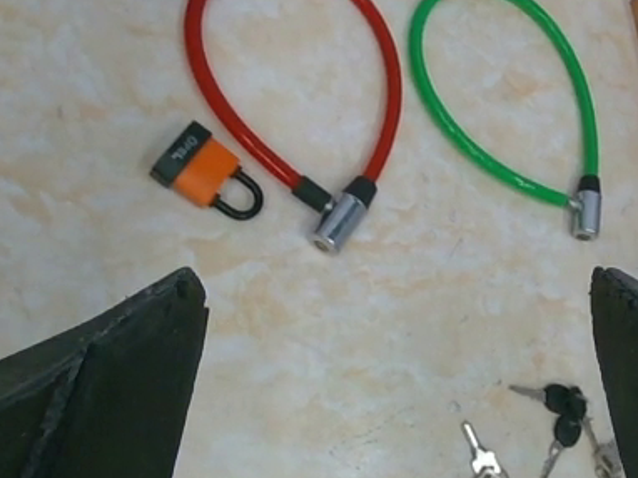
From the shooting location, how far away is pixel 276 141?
481 mm

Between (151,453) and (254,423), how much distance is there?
311 millimetres

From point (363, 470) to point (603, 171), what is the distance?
1.135 feet

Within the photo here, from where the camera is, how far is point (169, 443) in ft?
0.434

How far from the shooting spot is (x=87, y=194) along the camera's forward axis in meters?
0.430

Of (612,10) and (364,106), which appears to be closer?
(364,106)

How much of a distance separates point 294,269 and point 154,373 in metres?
0.336

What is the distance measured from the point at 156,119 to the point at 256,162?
0.073 meters

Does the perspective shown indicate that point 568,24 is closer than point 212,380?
No

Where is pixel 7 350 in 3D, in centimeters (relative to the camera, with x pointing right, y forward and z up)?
(-17.5, 39.4, -6.2)

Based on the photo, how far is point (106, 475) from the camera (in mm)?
105

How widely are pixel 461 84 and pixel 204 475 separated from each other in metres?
0.364

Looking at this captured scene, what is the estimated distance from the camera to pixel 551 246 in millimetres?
534

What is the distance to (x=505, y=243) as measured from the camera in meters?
0.520

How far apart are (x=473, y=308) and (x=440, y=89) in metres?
0.187

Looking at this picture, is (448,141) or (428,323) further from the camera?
(448,141)

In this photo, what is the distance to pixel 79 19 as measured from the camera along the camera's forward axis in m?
0.460

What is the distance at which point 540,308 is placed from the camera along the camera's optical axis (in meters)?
0.514

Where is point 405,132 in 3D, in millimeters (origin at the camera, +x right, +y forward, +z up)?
(70, 518, 85)

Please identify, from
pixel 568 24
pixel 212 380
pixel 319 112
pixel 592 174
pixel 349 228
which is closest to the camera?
pixel 212 380

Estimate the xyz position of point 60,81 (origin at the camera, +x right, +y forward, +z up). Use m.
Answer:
(-0.168, 0.444, 0.104)

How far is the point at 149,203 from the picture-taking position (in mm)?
441

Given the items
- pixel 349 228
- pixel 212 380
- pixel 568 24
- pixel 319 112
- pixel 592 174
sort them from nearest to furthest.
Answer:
1. pixel 212 380
2. pixel 349 228
3. pixel 319 112
4. pixel 592 174
5. pixel 568 24
